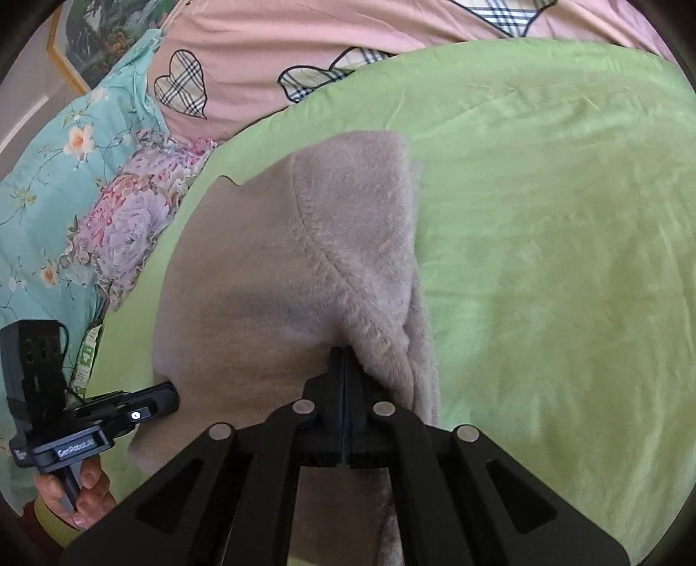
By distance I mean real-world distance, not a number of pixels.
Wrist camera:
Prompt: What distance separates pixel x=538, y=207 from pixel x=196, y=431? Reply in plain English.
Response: The straight-line distance between pixel x=538, y=207 and pixel x=196, y=431 is 10.0 inches.

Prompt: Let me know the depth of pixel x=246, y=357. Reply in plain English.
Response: The camera's distance to pixel x=246, y=357 comes out to 5.1 inches.

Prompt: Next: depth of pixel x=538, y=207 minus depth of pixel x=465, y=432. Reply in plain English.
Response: The range offset of pixel x=538, y=207 beyond pixel x=465, y=432 is 2.3 inches.

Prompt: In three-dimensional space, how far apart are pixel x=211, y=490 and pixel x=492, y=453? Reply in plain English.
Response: The estimated distance from pixel x=492, y=453 to pixel x=211, y=490 is 2.9 inches.

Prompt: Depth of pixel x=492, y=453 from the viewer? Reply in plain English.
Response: Pixel x=492, y=453 sits 2.2 inches from the camera.

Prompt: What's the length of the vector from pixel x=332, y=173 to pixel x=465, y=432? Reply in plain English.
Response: In the real scene, pixel x=332, y=173 and pixel x=465, y=432 are separated by 5.8 inches, point to point.

